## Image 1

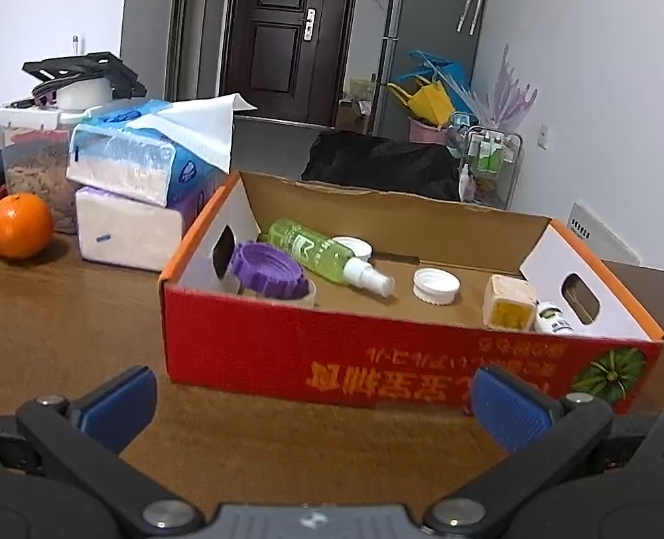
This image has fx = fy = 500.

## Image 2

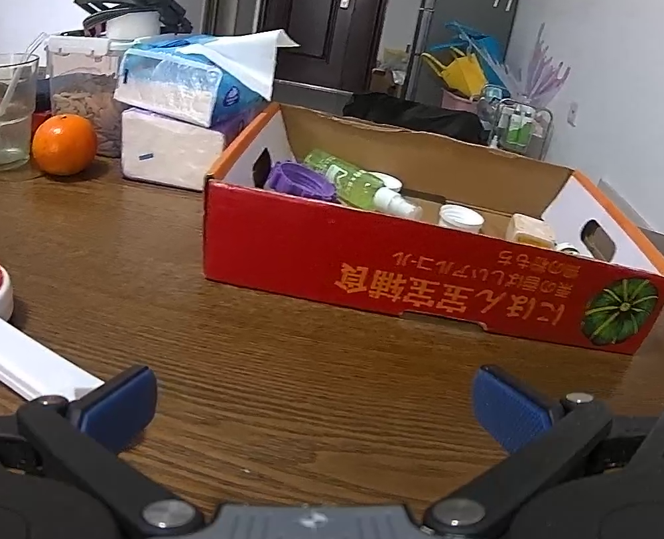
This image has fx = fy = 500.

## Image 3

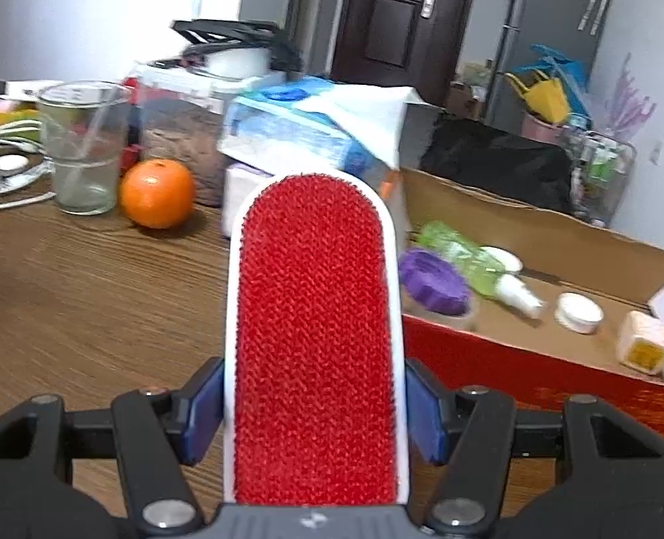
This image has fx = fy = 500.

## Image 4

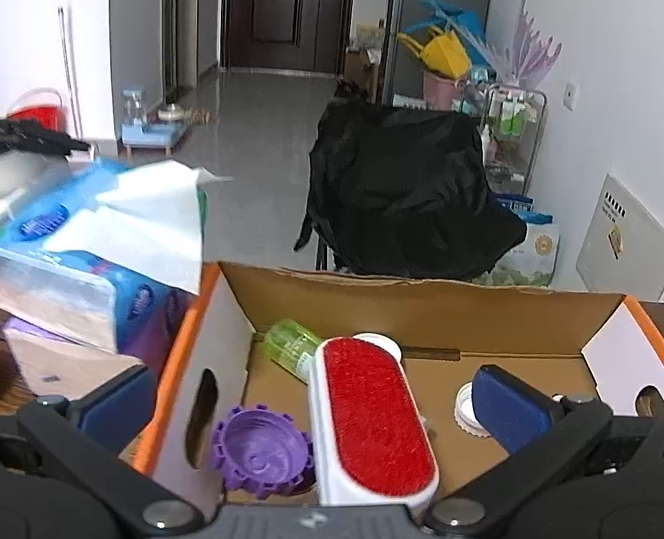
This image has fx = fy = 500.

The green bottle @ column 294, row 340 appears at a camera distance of 14 inches.
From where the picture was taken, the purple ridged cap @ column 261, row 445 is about 10 inches away.
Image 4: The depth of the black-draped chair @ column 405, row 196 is 56 inches.
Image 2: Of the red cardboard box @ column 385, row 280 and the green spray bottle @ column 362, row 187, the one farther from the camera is the green spray bottle.
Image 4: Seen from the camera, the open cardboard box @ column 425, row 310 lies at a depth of 14 inches.
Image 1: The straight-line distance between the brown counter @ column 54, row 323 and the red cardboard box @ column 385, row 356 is 9 inches.
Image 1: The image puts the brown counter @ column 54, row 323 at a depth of 13 inches.
